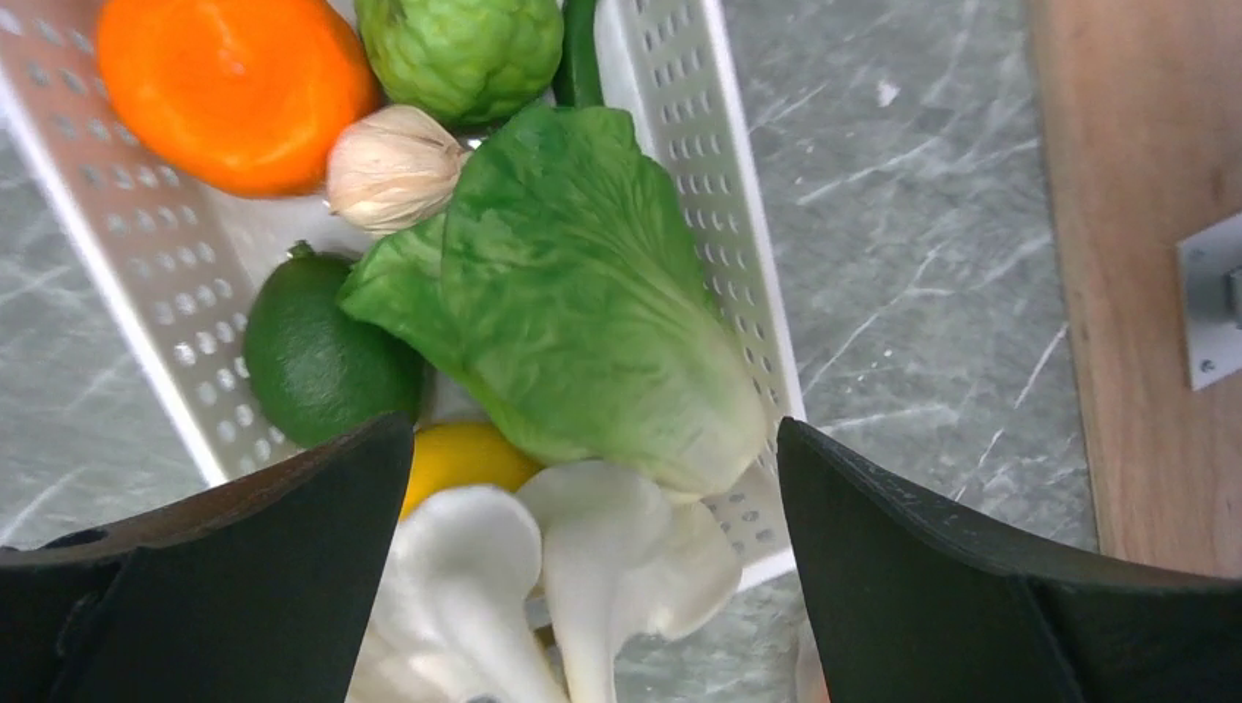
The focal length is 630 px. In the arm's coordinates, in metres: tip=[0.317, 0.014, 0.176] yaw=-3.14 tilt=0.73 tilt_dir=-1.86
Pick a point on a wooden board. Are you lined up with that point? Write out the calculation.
Wooden board: pixel (1135, 57)
Going straight down, the gripper lands at: (557, 376)
Offset right in the picture ≈ 0.313 m
Offset up in the picture ≈ 0.138 m
Picture right, in the arm's axes = (cos(yaw), sin(yaw)) = (cos(-3.14), sin(-3.14)) = (-1.000, -0.002)
Picture up, in the arm's axes = (-sin(yaw), cos(yaw)) = (0.002, -1.000)
Move = offset right × picture right + offset up × picture up = 0.313 × (-1.000, -0.002) + 0.138 × (0.002, -1.000) = (-0.313, -0.139) m
Goal = tip + move = (0.317, 0.014) + (-0.313, -0.139) = (0.004, -0.125) m
Length of the move = √((-0.313)² + (-0.139)²) = 0.342 m
Lined up (within 0.02 m)? 0.342 ≥ 0.02, so no
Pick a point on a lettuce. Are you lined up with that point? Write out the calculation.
Lettuce: pixel (541, 292)
Going straight down, the gripper lands at: (557, 376)
Offset right in the picture ≈ -0.005 m
Offset up in the picture ≈ 0.027 m
Picture right, in the arm's axes = (cos(yaw), sin(yaw)) = (cos(-3.14), sin(-3.14)) = (-1.000, -0.002)
Picture up, in the arm's axes = (-sin(yaw), cos(yaw)) = (0.002, -1.000)
Move = offset right × picture right + offset up × picture up = -0.005 × (-1.000, -0.002) + 0.027 × (0.002, -1.000) = (0.005, -0.027) m
Goal = tip + move = (0.317, 0.014) + (0.005, -0.027) = (0.322, -0.013) m
Length of the move = √(0.005² + (-0.027)²) = 0.027 m
Lined up (within 0.02 m)? 0.027 ≥ 0.02, so no
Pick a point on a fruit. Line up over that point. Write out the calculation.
Fruit: pixel (239, 81)
Going straight down, the gripper lands at: (557, 376)
Offset right in the picture ≈ -0.097 m
Offset up in the picture ≈ 0.092 m
Picture right, in the arm's axes = (cos(yaw), sin(yaw)) = (cos(-3.14), sin(-3.14)) = (-1.000, -0.002)
Picture up, in the arm's axes = (-sin(yaw), cos(yaw)) = (0.002, -1.000)
Move = offset right × picture right + offset up × picture up = -0.097 × (-1.000, -0.002) + 0.092 × (0.002, -1.000) = (0.097, -0.092) m
Goal = tip + move = (0.317, 0.014) + (0.097, -0.092) = (0.414, -0.078) m
Length of the move = √(0.097² + (-0.092)²) = 0.134 m
Lined up before moving (within 0.02 m)? 0.134 ≥ 0.02, so no
